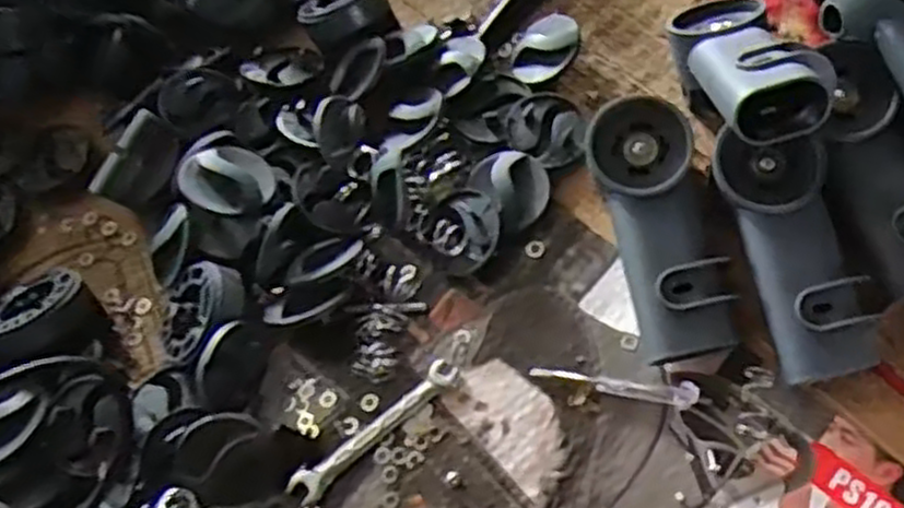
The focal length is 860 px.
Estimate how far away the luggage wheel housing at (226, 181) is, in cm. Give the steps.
Edges: (175, 181), (277, 181)
True size ~ 6.8 cm
Apparent size = 277 - 175 = 102 px
Depth = focal length * true size / apparent size = 860 * 6.8 / 102 = 57.3 cm
